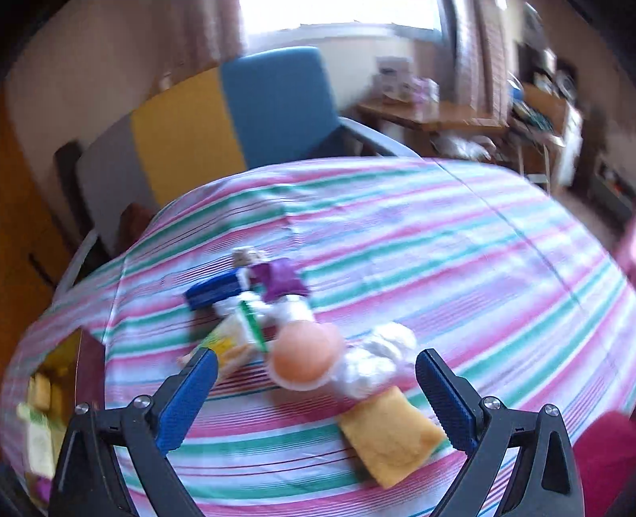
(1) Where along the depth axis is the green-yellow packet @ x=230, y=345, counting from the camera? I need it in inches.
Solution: Roughly 8.0 in.
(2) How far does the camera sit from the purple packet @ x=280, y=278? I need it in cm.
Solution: 26.0 cm.
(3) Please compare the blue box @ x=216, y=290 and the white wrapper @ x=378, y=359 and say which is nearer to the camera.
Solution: That would be the white wrapper.
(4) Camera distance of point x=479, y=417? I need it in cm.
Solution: I'd say 5.5 cm.
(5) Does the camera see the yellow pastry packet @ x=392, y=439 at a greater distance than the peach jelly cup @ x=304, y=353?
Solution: no
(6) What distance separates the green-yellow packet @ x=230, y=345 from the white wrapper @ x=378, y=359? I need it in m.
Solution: About 0.130 m apart.
